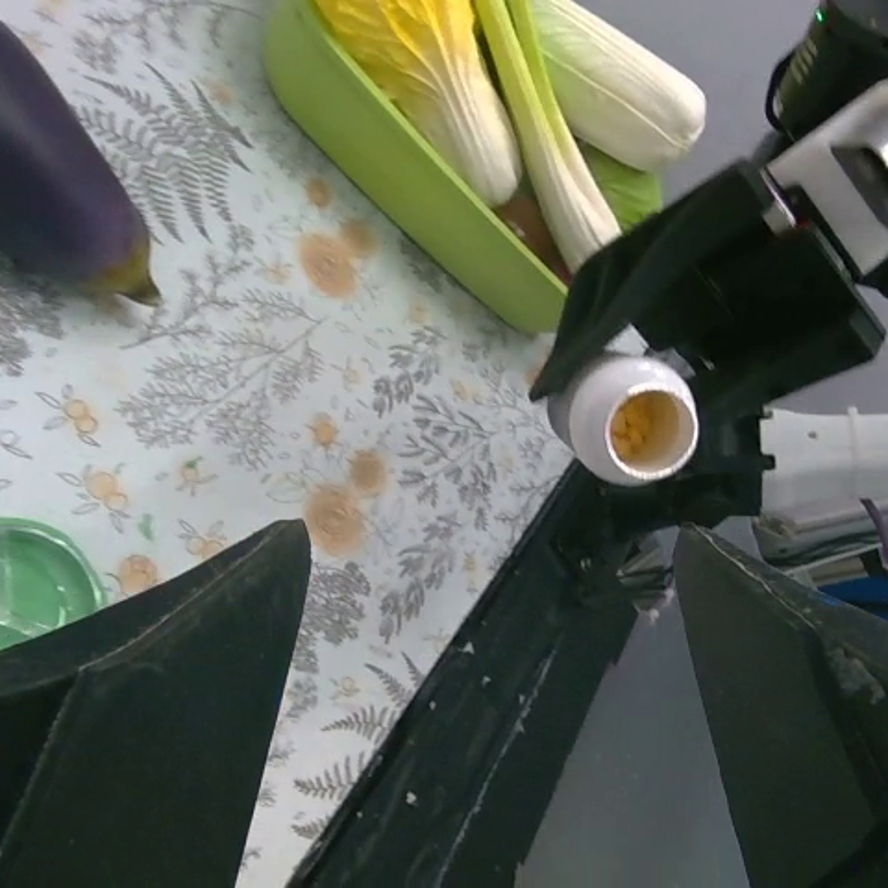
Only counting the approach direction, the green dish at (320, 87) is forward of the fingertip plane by 0.376 m.
